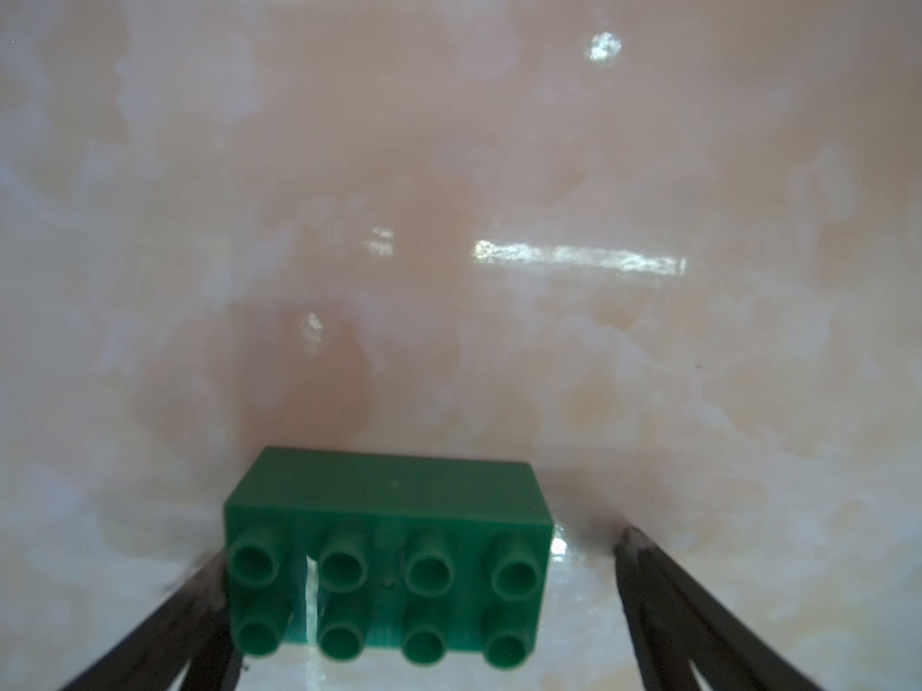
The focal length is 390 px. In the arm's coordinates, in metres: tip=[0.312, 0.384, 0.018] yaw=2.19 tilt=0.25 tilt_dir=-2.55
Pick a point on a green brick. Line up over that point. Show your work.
Green brick: at (422, 538)
Spot straight below the gripper: (434, 557)
Error right in the picture ~ -0.003 m
Error up in the picture ~ 0.020 m
Picture right, in the arm's axes = (cos(yaw), sin(yaw)) = (cos(2.19), sin(2.19)) = (-0.580, 0.814)
Picture up, in the arm's axes = (-sin(yaw), cos(yaw)) = (-0.814, -0.580)
Move = error right * picture right + error up * picture up = -0.003 * (-0.580, 0.814) + 0.020 * (-0.814, -0.580) = (-0.015, -0.014) m
New position = tip + move = (0.312, 0.384) + (-0.015, -0.014) = (0.297, 0.370) m
Length of the move = sqrt((-0.015)**2 + (-0.014)**2) = 0.021 m
Lined up before moving (within 0.02 m)? 0.021 >= 0.02, so no
